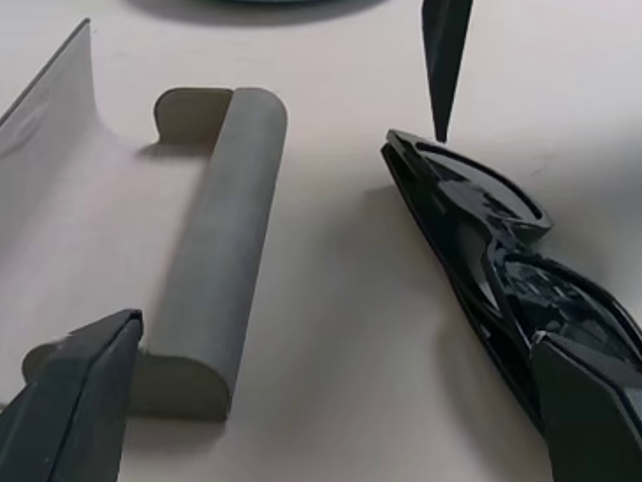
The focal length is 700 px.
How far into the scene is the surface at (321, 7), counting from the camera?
Somewhere near 45 cm.
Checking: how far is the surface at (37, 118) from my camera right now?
Estimated at 25 cm.
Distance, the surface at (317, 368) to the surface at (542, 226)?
Just about 10 cm.
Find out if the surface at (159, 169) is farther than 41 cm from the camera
No
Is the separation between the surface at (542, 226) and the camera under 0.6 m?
Yes
